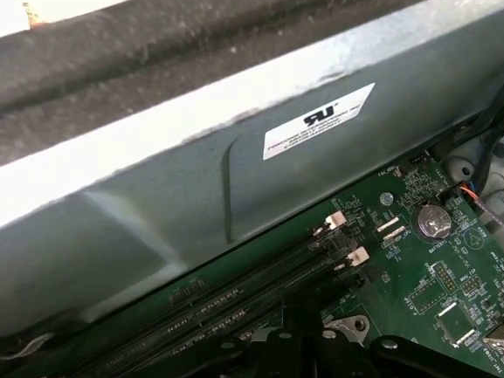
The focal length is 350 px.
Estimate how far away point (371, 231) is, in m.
0.191
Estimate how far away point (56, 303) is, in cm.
12.1
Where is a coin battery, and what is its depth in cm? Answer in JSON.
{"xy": [430, 220], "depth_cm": 19.1}
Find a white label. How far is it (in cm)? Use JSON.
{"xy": [319, 120], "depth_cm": 8.5}
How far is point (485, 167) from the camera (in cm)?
23.1
